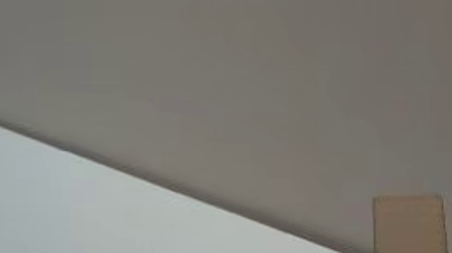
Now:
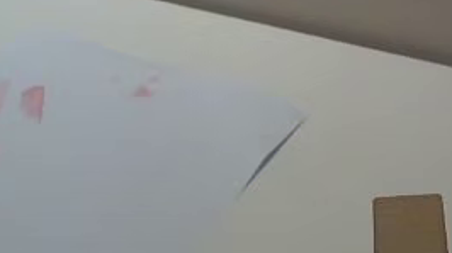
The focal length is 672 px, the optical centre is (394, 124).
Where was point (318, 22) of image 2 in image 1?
out of view
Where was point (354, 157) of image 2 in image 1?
out of view
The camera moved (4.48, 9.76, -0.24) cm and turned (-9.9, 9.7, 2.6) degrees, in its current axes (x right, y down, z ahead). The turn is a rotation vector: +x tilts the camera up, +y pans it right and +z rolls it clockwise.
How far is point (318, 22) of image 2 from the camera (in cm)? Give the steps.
Same point in image 1: out of view, so can't triangulate
Depth by eye ~ 43.9 cm
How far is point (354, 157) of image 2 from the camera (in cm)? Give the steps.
Same point in image 1: out of view, so can't triangulate
Depth by eye ~ 35.4 cm
